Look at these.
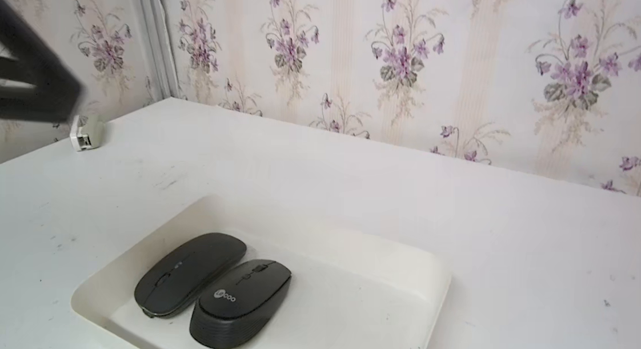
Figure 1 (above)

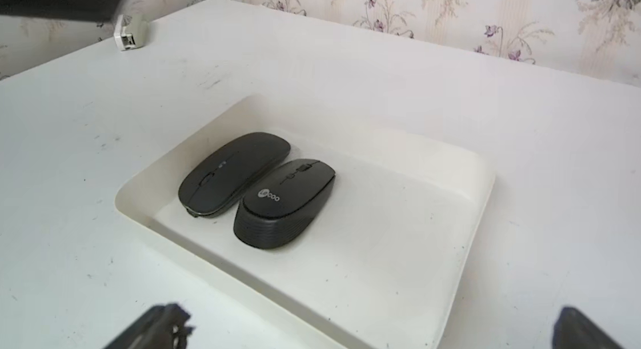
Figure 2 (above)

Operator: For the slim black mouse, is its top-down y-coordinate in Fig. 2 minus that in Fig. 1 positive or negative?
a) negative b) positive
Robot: a
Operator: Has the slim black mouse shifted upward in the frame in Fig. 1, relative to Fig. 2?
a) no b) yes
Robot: a
